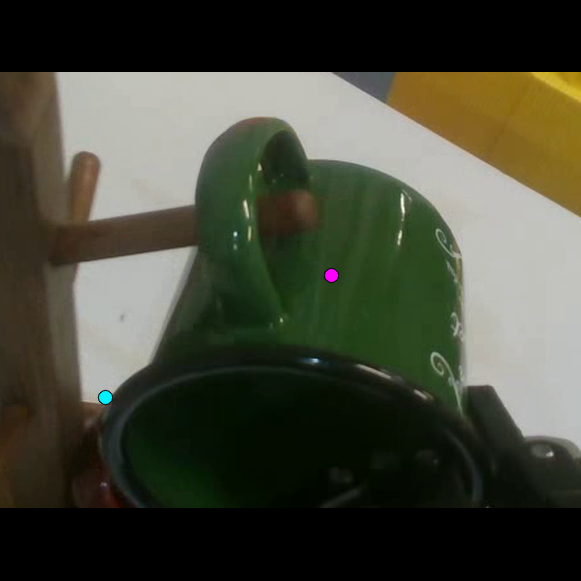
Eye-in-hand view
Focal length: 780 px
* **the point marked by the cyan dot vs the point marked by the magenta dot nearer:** the point marked by the magenta dot
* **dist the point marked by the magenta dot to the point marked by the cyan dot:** 0.311m
